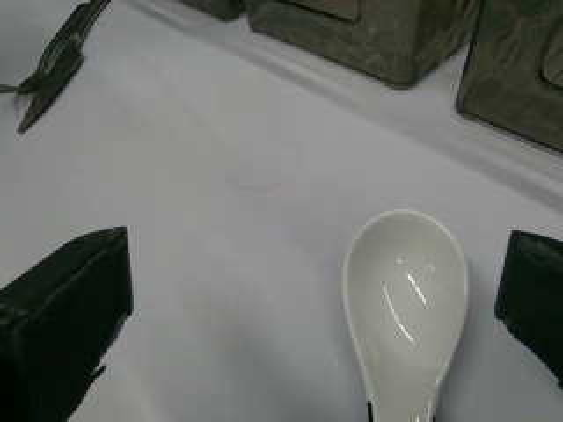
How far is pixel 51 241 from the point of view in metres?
0.188

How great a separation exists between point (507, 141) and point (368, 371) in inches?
5.33

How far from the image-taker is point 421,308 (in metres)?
0.139

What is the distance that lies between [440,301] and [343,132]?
107mm

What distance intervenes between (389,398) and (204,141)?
0.528ft

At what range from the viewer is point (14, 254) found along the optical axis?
18.7cm

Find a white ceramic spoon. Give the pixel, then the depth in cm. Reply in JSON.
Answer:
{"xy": [407, 299], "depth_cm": 14.1}

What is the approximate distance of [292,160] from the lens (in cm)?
20.1

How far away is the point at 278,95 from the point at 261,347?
0.157 metres

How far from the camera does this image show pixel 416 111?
21.2 cm

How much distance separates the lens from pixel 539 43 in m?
0.159

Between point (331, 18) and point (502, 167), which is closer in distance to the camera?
point (502, 167)

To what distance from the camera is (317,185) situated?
0.187 meters

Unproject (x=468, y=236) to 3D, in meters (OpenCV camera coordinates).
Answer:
(0.077, 0.010, 0.158)

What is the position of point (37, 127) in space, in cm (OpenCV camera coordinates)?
(-16.6, -5.7, 25.6)

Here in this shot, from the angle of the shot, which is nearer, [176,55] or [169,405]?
[169,405]

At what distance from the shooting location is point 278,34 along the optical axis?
0.278 m

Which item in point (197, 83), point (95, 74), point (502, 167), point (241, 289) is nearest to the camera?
point (241, 289)
